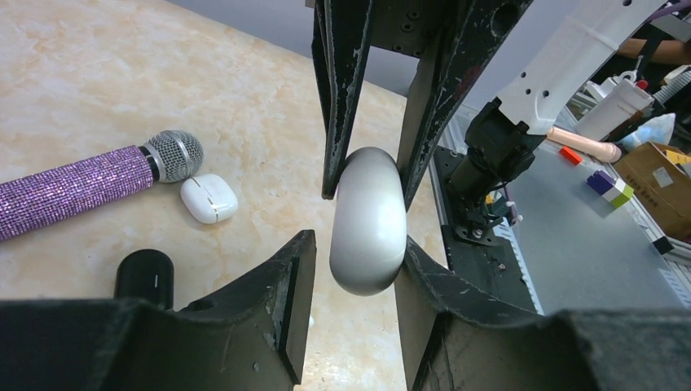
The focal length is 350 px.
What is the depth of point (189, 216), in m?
0.339
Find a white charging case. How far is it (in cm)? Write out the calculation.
Location: (209, 199)
Edges: (190, 210), (228, 185)
Size in the image = √((228 − 190)² + (210 − 185)²) = 45 px
True size ≈ 4.4 cm
Distance = focal length × true size ÷ size in the image = 350 × 4.4 ÷ 45 = 34.2 cm
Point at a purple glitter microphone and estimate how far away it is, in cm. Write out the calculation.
Location: (49, 195)
Edges: (89, 158), (104, 203)
Size in the image = √((104 − 89)² + (203 − 158)²) = 47 px
True size ≈ 3.8 cm
Distance = focal length × true size ÷ size in the image = 350 × 3.8 ÷ 47 = 28.3 cm
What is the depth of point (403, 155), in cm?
14.3
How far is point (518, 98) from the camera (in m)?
0.417
